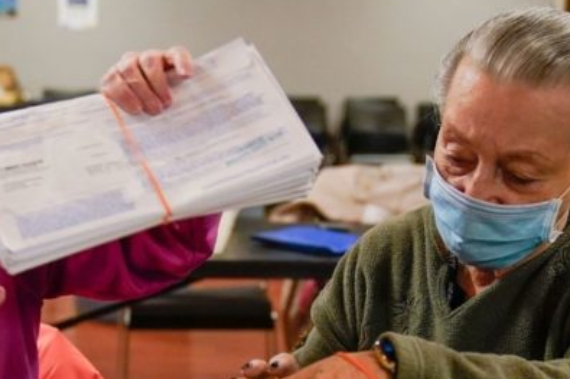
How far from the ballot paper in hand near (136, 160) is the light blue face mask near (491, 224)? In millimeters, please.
358 mm

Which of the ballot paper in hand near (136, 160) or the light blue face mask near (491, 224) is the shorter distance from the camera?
the ballot paper in hand

